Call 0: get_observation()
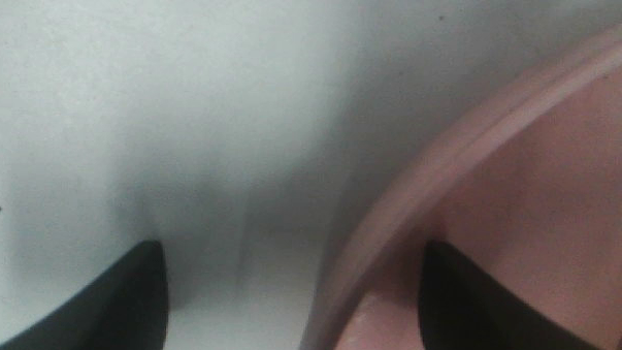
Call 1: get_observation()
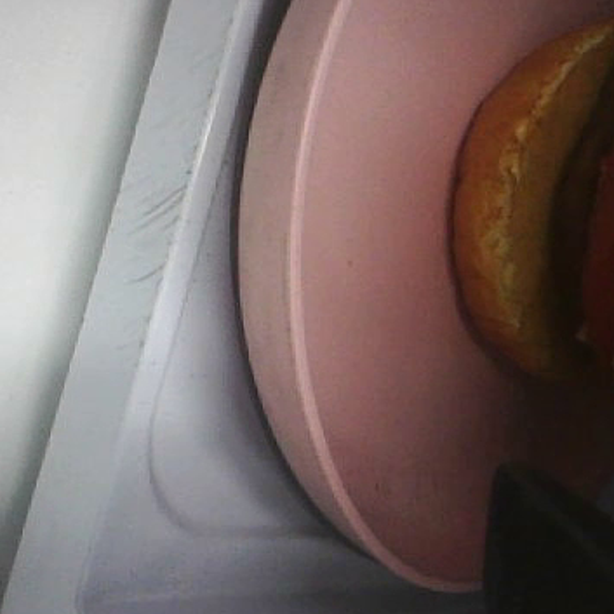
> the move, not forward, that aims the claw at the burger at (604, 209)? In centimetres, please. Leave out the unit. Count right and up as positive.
[10.8, 0.9]
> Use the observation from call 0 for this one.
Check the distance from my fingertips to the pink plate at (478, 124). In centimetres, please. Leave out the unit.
5.5
